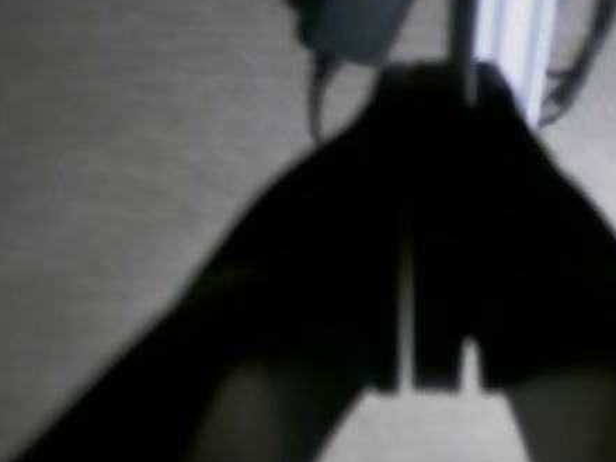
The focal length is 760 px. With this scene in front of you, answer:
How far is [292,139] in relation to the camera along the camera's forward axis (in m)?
0.811

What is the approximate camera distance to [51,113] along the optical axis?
0.816 meters

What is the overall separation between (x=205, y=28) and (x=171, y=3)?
3.7 centimetres

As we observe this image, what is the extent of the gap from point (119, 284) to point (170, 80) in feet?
1.017

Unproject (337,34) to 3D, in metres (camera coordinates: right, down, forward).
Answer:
(0.027, -0.168, 0.649)

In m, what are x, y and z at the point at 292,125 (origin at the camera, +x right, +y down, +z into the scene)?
(-0.012, -0.110, 0.800)

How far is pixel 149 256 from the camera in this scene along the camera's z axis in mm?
946

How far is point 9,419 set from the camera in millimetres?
1188

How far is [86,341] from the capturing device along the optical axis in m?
1.059

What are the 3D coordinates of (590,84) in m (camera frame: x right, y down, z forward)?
(0.279, -0.144, 0.713)

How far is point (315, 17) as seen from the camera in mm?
648

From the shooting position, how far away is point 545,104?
0.730m

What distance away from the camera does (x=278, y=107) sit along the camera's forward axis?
784 millimetres

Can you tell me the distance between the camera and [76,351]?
107.4 cm
